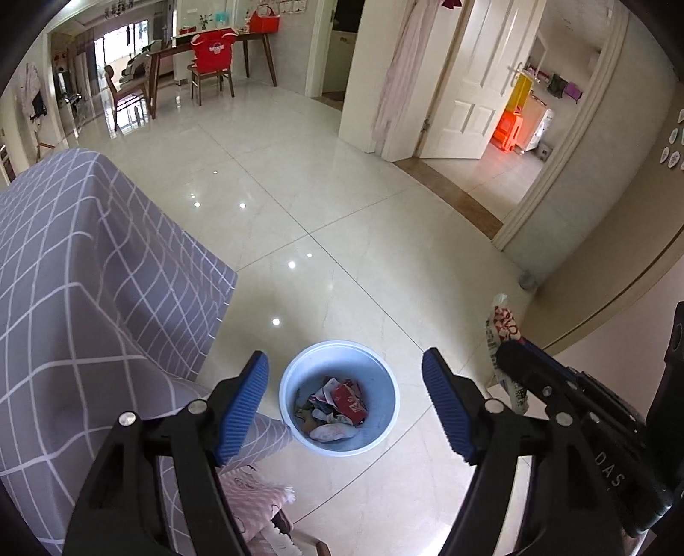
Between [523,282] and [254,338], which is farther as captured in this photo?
[523,282]

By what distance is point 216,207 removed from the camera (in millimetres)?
1073

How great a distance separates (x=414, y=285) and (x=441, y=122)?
119.3 cm

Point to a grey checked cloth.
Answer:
(86, 265)

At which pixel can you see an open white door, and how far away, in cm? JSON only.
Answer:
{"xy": [470, 86], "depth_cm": 120.3}

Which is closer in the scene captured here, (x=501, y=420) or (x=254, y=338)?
(x=501, y=420)

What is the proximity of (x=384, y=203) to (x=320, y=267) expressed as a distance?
1.759ft

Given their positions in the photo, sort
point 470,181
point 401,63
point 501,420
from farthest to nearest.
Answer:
point 470,181
point 401,63
point 501,420

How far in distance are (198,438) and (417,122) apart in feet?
5.670

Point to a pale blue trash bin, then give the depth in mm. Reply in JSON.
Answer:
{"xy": [387, 387], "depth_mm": 557}

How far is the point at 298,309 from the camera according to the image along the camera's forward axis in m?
0.863

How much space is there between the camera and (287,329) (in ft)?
2.679

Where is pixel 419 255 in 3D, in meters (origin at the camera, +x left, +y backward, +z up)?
(-0.325, -1.103, 0.129)

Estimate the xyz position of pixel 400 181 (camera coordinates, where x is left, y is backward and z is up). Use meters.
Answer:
(-0.326, -1.416, 0.596)

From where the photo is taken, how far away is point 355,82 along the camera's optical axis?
4.103 ft

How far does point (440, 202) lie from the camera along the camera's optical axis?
1.375m

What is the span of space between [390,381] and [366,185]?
107.2cm

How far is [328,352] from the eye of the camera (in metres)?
0.576

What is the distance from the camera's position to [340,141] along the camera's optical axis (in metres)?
1.602

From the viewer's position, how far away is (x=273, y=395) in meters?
0.693
